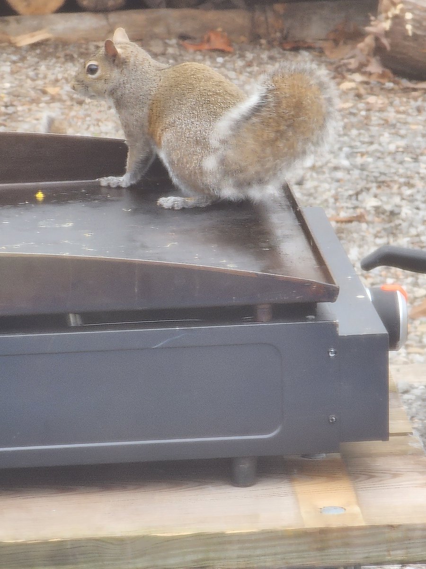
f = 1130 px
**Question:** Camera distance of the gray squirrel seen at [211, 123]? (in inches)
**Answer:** 47.0 inches

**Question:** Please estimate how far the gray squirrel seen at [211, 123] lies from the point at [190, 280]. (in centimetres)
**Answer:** 30.3 centimetres

